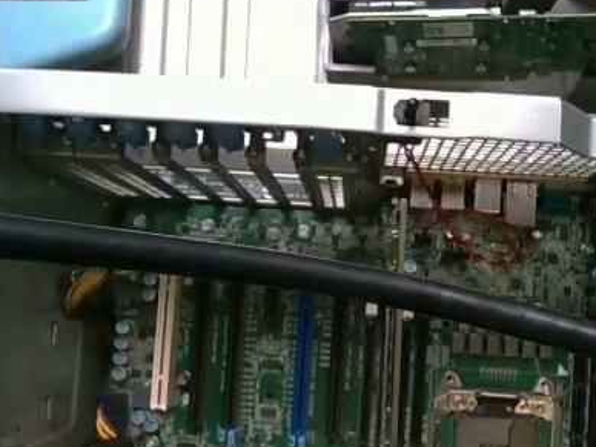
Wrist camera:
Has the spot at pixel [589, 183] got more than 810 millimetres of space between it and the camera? Nope.
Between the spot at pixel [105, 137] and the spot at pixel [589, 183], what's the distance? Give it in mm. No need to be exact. 252 millimetres.
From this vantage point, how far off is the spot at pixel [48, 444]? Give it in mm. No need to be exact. 311 millimetres.
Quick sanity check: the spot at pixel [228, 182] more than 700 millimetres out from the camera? Nope.
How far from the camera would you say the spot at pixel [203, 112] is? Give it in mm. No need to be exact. 225 millimetres.
